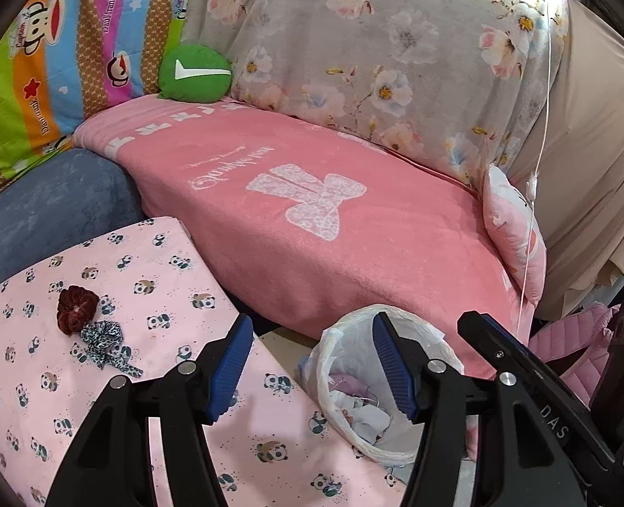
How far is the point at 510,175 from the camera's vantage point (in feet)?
2.259

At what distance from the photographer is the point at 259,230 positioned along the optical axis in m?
0.434

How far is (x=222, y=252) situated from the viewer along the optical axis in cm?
49.7

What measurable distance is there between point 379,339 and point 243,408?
0.229 meters

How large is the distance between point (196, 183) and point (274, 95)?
2.300 feet

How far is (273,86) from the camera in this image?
2.889 feet

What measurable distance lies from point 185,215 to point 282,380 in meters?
0.388

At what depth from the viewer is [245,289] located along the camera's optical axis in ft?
1.715

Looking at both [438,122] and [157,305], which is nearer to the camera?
[157,305]

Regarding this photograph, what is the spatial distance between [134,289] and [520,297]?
1.003 metres

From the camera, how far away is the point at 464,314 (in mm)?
141

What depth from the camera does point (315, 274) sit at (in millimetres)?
436

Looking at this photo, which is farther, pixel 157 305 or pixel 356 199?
pixel 356 199

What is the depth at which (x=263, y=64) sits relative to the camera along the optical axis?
81.2cm

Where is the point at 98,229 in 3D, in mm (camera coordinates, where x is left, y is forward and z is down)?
(577, 508, -64)

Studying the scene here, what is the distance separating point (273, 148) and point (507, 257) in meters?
0.741

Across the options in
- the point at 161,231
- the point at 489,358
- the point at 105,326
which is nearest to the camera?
the point at 489,358

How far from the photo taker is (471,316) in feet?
0.447

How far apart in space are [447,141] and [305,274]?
73.2cm

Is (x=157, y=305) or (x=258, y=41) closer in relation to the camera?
(x=157, y=305)

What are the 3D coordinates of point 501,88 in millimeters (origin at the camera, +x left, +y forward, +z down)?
(-637, 535, -556)

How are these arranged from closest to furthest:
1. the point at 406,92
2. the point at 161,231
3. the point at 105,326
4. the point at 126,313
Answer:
the point at 105,326 < the point at 126,313 < the point at 161,231 < the point at 406,92

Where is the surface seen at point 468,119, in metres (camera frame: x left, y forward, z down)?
(-0.545, 0.671, -0.467)
